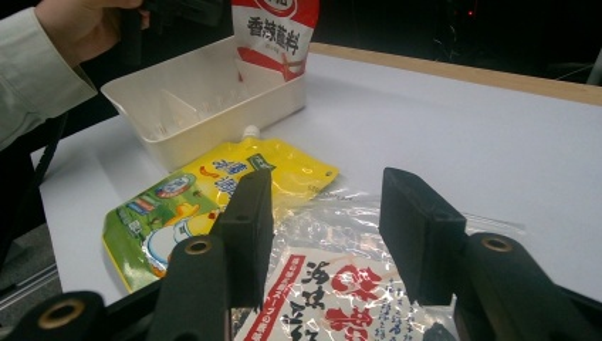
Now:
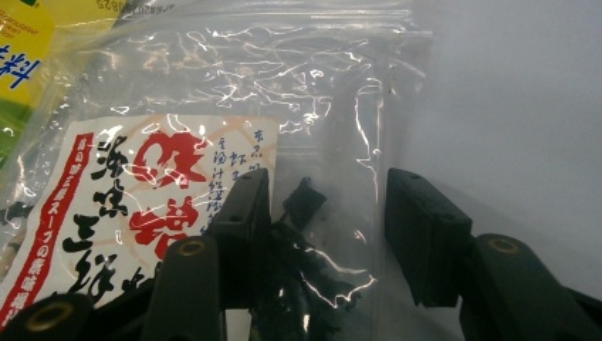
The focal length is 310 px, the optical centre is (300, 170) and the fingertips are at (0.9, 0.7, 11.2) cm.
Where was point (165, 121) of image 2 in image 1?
[356, 259]
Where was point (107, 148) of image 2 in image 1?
[313, 266]
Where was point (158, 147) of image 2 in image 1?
[349, 273]
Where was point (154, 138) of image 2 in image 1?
[347, 267]
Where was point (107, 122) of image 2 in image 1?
[316, 252]
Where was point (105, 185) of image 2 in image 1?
[311, 288]
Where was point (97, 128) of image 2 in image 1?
[308, 254]
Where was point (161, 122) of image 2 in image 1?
[353, 260]
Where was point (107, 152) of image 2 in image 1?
[312, 269]
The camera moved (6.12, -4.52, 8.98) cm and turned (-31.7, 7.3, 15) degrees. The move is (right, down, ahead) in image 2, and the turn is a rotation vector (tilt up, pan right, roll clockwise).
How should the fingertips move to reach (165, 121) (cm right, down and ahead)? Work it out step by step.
Match in image 1: (356, 259)
Lens distortion: small
Without the rotation = (356, 259) rotated by (31.7, -7.3, -15) degrees = (314, 72)
Parallax in x = 314 - 165 = 149 px
Pixels from centre = 314 - 300 = 14 px
Depth = (focal length · move right - pixels from centre · move ahead) / parallax = (310 · 6.12 - 14 · 8.98) / 149 = (1897.2 - 125.72) / 149 = 1771.48 / 149 = 11.9 cm
Right of the camera = (x - centre x) · depth / focal length = (165 - 300) · 11.9 / 310 = -5.2 cm
Down from the camera = (y - centre y) · depth / focal length = (121 - 170) · 11.9 / 310 = -1.9 cm
Offset = (right, down, depth) - fingertips = (-5.2, -1.9, 11.9) - (0.9, 0.7, 11.2) = (-6.1, -2.6, 0.7) cm
Between the fingers? no
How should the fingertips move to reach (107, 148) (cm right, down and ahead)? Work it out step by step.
Match in image 1: (313, 266)
Lens distortion: small
Without the rotation = (313, 266) rotated by (31.7, -7.3, -15) degrees = (274, 90)
Parallax in x = 274 - 107 = 167 px
Pixels from centre = 274 - 300 = -26 px
Depth = (focal length · move right - pixels from centre · move ahead) / parallax = (310 · 6.12 - (-26) · 8.98) / 167 = (1897.2 - (-233.48)) / 167 = 2130.68 / 167 = 12.8 cm
Right of the camera = (x - centre x) · depth / focal length = (107 - 300) · 12.8 / 310 = -8.0 cm
Down from the camera = (y - centre y) · depth / focal length = (148 - 170) · 12.8 / 310 = -0.9 cm
Offset = (right, down, depth) - fingertips = (-8.0, -0.9, 12.8) - (0.9, 0.7, 11.2) = (-8.9, -1.6, 1.6) cm
Between the fingers? no
